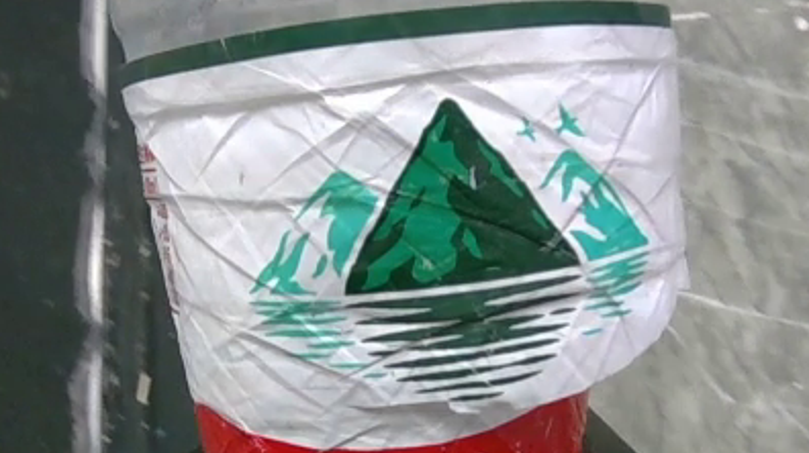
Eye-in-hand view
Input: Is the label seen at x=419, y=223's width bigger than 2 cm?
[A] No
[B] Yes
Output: B
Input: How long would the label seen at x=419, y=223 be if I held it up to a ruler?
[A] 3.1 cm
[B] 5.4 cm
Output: B
